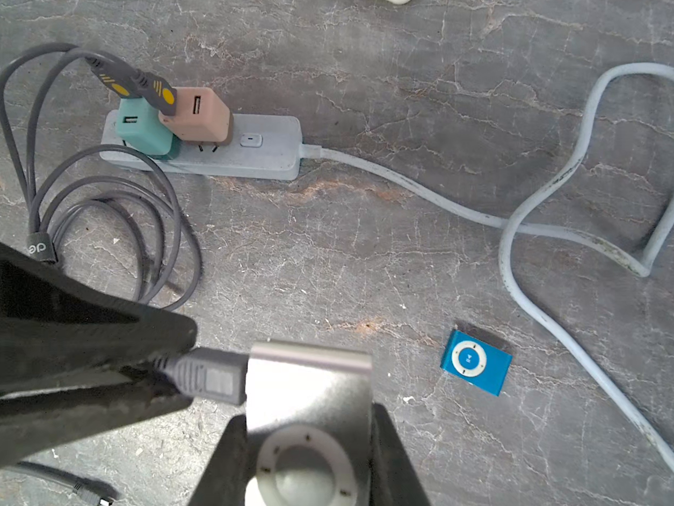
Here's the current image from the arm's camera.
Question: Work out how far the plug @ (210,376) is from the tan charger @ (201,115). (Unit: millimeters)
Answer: Approximately 202 millimeters

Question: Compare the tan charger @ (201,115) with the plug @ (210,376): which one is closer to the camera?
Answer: The plug

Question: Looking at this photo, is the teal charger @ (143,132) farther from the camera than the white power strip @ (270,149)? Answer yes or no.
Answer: No

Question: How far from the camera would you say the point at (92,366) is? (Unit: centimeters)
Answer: Approximately 7.7 centimeters

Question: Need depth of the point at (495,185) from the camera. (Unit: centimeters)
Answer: Approximately 29.6 centimeters

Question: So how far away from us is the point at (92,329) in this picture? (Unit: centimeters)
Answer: Approximately 7.9 centimeters

